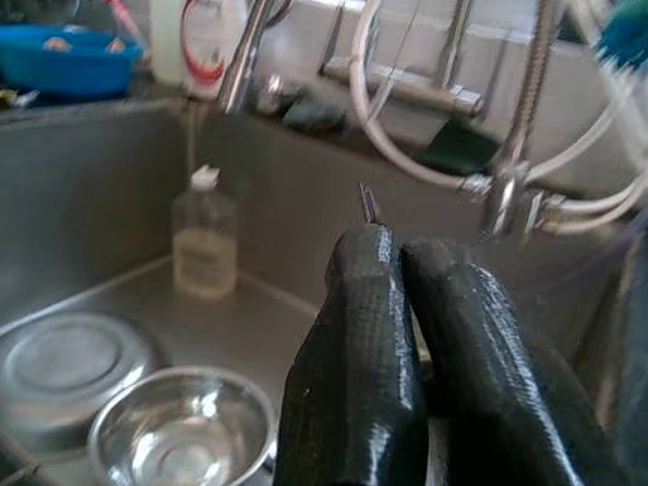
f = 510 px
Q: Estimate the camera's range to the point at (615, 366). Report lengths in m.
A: Looks like 0.257 m.
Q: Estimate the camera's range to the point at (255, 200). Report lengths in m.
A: Looks like 0.636 m.
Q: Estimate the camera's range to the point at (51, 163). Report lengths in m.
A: Looks like 0.530 m.
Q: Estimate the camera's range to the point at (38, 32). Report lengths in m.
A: Looks like 0.627 m.
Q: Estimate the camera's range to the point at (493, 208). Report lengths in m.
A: Looks like 0.352 m.
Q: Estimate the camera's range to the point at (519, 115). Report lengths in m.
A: Looks like 0.338 m.
